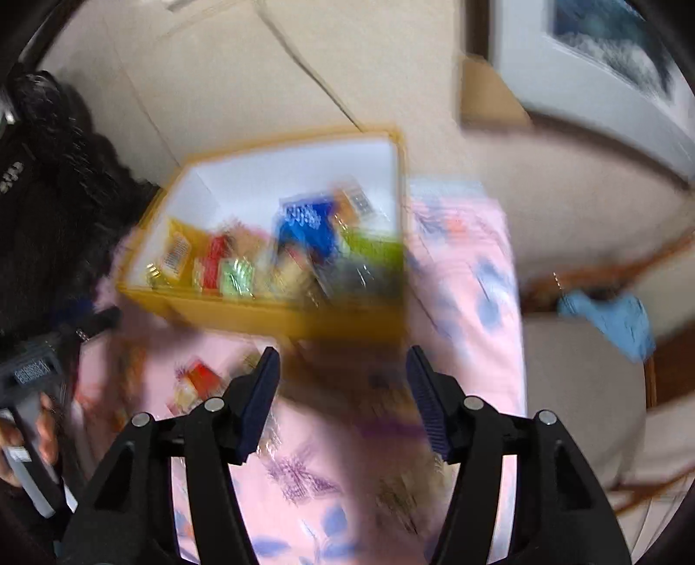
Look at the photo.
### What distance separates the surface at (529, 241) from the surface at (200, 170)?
67.2 cm

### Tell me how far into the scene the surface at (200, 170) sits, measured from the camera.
35.0 cm

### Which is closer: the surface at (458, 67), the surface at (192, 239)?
the surface at (458, 67)

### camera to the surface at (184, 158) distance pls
37.8 cm

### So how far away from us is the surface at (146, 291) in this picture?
20.9 cm

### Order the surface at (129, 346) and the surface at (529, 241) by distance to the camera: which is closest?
the surface at (129, 346)

